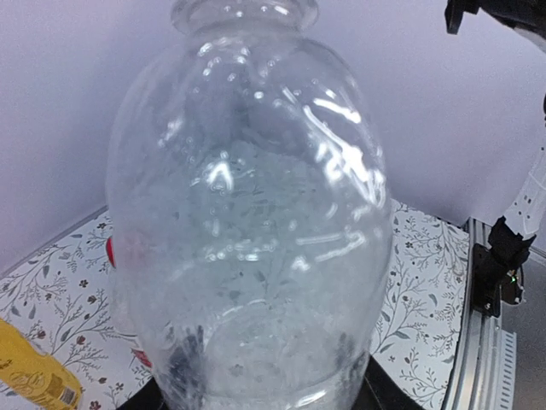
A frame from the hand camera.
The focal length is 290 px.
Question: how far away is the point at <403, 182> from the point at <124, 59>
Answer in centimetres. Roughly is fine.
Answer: 72 cm.

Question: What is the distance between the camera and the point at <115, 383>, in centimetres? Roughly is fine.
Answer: 29 cm.

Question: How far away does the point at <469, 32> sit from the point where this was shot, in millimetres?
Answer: 447 mm.

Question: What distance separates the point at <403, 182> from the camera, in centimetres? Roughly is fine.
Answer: 71 cm.

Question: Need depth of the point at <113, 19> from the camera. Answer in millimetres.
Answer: 421 mm.

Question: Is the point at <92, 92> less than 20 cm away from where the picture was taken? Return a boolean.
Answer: False

